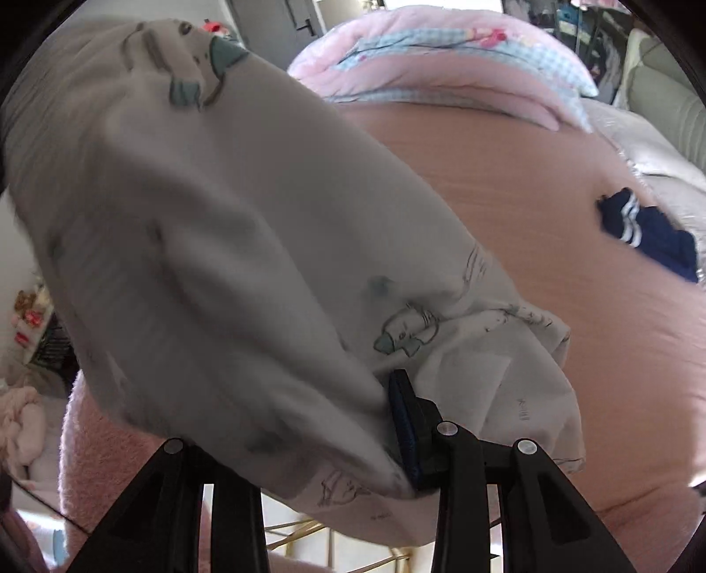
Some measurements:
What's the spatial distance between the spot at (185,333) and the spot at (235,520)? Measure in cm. Somewhere around 5.6 cm.
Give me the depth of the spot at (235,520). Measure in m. The camera is 0.044 m from the spot at (235,520).
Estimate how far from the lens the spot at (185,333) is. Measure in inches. 2.9 in, roughly.
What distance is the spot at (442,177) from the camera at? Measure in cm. About 39.3 cm.
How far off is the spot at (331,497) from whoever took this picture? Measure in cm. It's 8.5 cm away.
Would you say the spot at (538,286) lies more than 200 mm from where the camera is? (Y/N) Y.
